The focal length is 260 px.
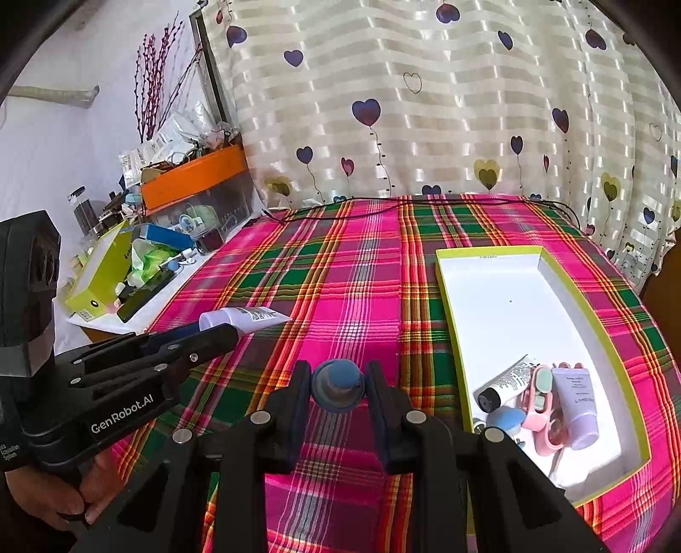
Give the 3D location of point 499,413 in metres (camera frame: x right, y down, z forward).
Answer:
(0.112, 0.079, 0.143)

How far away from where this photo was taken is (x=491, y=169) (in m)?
0.473

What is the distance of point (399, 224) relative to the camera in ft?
1.447

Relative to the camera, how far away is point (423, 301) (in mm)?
276

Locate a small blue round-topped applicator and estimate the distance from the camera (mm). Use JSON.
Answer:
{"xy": [339, 383], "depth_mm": 101}

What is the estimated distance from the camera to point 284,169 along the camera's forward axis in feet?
1.905

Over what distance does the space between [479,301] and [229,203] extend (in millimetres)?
626

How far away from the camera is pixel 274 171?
57.6 cm

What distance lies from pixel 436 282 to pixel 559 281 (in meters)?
0.156

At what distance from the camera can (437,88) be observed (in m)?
0.395

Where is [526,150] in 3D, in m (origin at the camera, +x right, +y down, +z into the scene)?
(0.443, -0.349, 0.418)

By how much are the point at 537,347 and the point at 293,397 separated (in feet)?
0.738

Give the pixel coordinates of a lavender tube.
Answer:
(576,404)

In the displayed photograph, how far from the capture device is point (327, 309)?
30.0cm

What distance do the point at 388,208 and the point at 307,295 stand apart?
0.968 feet

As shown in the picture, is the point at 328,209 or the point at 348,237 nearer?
the point at 348,237

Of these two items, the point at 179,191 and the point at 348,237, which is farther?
the point at 179,191

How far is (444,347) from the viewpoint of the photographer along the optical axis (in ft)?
0.729

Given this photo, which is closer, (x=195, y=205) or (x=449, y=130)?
(x=449, y=130)
